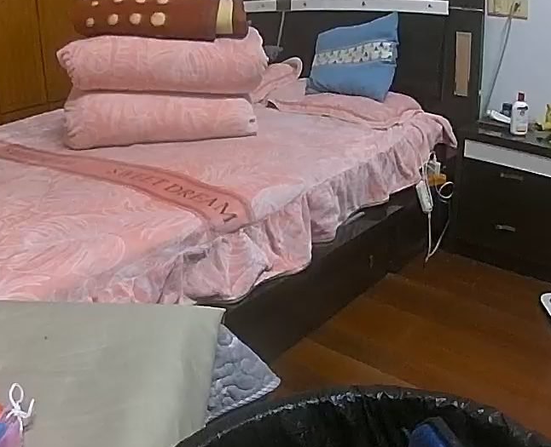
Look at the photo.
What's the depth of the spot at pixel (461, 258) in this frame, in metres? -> That's 1.841 metres.
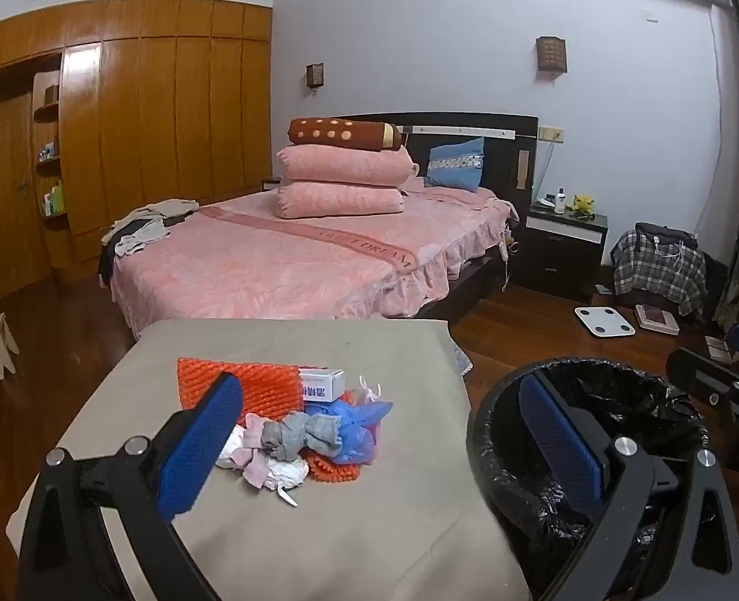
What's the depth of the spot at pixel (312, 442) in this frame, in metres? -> That's 0.300 metres.
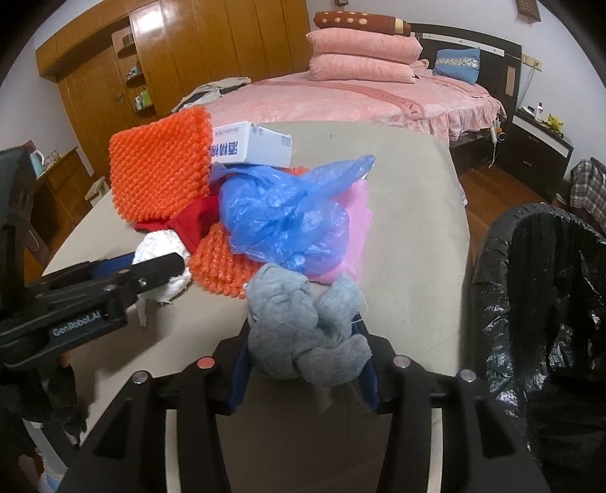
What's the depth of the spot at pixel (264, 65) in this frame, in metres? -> That's 2.283 metres.
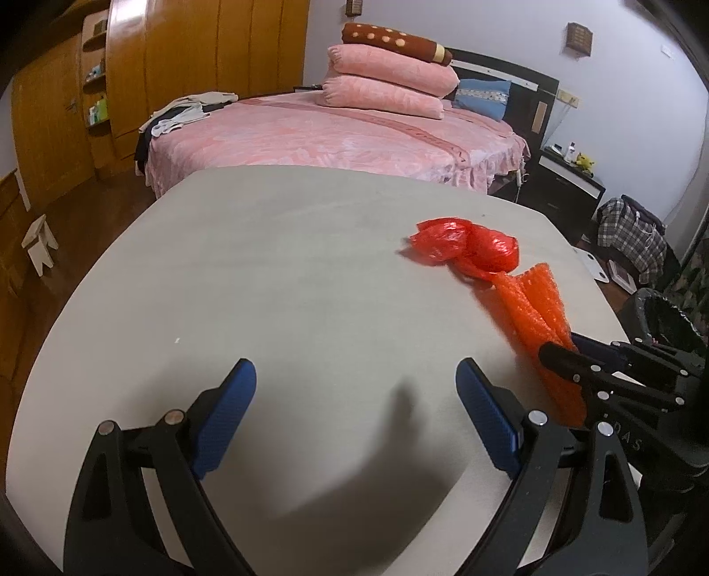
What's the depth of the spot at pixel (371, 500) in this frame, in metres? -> That's 0.099 metres.
